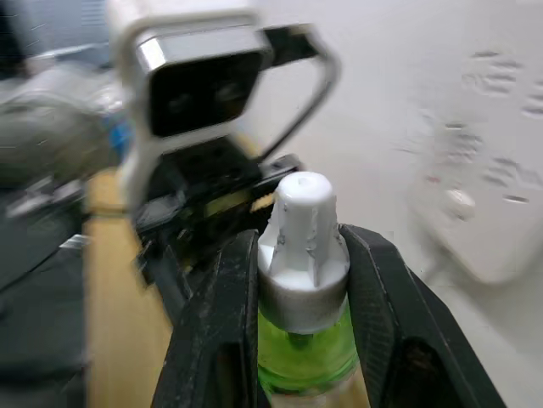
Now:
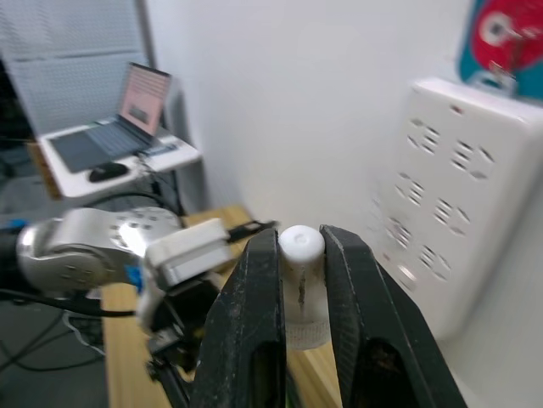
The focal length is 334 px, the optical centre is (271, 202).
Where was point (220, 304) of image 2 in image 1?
on the gripper
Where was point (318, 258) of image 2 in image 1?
on the gripper
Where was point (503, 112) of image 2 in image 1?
out of view
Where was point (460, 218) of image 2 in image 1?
out of view
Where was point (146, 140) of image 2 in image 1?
hidden
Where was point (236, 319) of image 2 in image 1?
on the gripper
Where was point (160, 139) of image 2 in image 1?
hidden
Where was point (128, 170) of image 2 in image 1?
hidden
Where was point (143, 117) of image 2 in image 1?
hidden
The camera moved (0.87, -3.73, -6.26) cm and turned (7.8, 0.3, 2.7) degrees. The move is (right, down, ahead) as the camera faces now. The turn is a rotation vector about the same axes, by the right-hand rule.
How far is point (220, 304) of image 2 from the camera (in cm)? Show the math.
Same point in image 1: it moves with the camera, so can't triangulate
Depth ≈ 6.8 cm
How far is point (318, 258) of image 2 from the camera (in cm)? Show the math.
Same point in image 1: it moves with the camera, so can't triangulate
Depth ≈ 9.3 cm
